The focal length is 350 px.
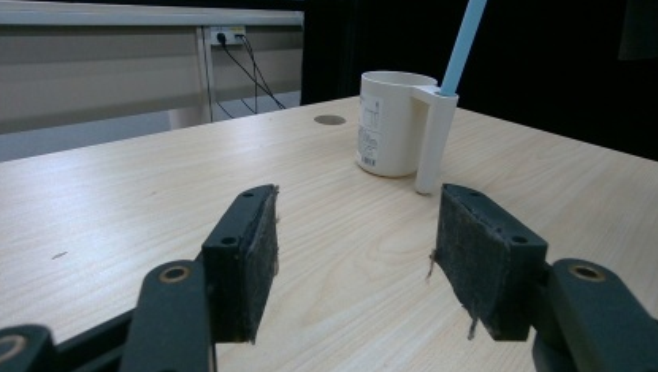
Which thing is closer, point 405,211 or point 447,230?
point 447,230

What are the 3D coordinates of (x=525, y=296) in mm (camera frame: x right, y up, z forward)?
(42, -24, 73)

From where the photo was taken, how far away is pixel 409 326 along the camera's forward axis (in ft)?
0.653

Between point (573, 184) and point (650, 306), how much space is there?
7.13 inches

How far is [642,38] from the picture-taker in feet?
0.779

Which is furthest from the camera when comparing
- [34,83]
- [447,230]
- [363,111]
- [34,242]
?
[34,83]

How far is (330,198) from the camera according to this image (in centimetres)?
32.2

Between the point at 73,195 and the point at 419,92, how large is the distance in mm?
317

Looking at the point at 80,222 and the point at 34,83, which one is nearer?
the point at 80,222

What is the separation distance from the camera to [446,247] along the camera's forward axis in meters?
0.099

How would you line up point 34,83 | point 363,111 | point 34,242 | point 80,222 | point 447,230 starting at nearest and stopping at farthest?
1. point 447,230
2. point 34,242
3. point 80,222
4. point 363,111
5. point 34,83

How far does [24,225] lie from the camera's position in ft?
0.854

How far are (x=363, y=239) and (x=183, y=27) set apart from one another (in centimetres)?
153.6

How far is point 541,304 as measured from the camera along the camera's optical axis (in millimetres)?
69

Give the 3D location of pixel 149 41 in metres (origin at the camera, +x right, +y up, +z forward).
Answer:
(-0.738, 0.595, 1.414)

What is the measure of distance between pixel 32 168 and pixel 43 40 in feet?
4.078

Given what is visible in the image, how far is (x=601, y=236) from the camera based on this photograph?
0.956 ft

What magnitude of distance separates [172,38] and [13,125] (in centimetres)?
66.6

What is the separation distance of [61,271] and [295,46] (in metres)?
1.721

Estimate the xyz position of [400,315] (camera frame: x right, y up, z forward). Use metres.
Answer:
(0.043, -0.078, 0.205)

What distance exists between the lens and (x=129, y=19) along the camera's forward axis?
1304 millimetres

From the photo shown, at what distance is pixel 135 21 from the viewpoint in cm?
132.1

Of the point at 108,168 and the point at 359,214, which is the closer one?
the point at 359,214
